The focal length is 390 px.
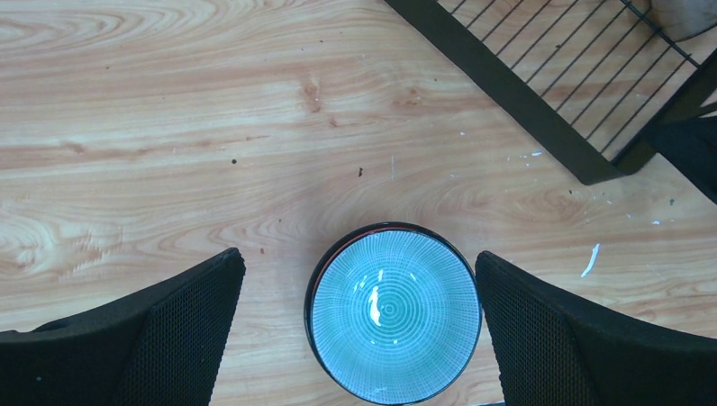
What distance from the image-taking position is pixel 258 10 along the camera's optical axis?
359mm

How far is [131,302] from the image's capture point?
92mm

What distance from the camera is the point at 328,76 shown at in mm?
354

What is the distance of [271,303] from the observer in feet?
1.081

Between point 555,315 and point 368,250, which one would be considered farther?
point 368,250

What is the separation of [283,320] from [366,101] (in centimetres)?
20.5

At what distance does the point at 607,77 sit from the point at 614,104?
1.05 inches

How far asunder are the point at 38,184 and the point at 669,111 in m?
0.566

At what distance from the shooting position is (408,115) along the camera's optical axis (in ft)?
1.157

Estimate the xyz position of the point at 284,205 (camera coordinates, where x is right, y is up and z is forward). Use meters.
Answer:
(-0.065, -0.003, 0.339)

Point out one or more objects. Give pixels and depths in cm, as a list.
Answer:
- orange-brown wooden tabletop (151, 122): 34.4 cm
- pale celadon round ceramic bowl (393, 311): 28.0 cm

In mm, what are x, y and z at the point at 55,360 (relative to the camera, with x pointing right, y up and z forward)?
(-47, -24, 59)

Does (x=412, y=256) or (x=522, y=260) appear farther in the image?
(x=522, y=260)

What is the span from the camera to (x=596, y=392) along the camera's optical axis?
7.4cm

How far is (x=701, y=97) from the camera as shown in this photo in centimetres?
35.3

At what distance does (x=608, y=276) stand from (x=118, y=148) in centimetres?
44.8

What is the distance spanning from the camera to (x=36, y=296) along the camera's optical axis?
0.323 m

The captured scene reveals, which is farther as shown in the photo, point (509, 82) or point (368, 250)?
point (509, 82)
